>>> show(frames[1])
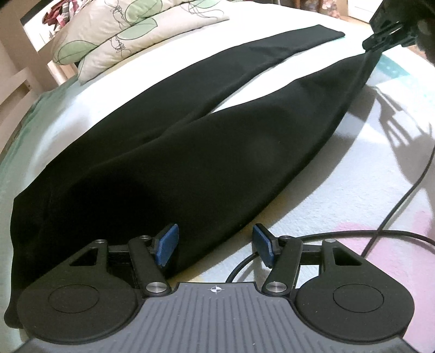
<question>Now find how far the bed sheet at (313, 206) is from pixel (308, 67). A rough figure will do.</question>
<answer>About 232 mm</answer>
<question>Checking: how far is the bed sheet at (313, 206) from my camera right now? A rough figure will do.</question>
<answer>About 139 mm</answer>
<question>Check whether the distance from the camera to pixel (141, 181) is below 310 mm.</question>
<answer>Yes</answer>
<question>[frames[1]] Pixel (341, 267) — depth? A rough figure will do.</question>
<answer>About 64 mm</answer>
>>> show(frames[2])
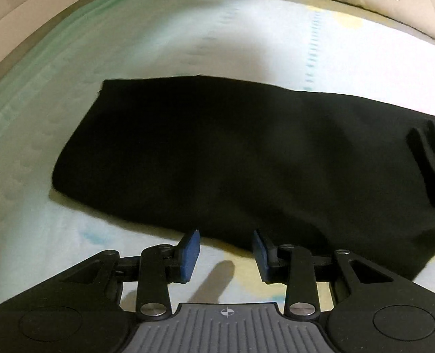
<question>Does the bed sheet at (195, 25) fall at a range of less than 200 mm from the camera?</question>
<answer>No</answer>
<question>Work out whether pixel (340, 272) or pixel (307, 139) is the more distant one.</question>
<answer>Pixel (307, 139)</answer>
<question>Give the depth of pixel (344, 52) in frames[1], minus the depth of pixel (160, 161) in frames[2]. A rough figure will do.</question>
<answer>47 mm</answer>
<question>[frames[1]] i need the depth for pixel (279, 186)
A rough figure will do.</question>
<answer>About 148 mm</answer>
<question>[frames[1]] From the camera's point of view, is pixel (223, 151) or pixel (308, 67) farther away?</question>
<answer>Pixel (308, 67)</answer>
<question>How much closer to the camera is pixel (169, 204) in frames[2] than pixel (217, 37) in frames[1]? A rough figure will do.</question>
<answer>226 mm</answer>
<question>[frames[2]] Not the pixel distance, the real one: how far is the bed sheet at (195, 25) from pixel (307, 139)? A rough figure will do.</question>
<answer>About 292 mm</answer>
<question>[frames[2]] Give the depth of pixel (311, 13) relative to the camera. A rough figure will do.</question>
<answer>About 397 mm</answer>
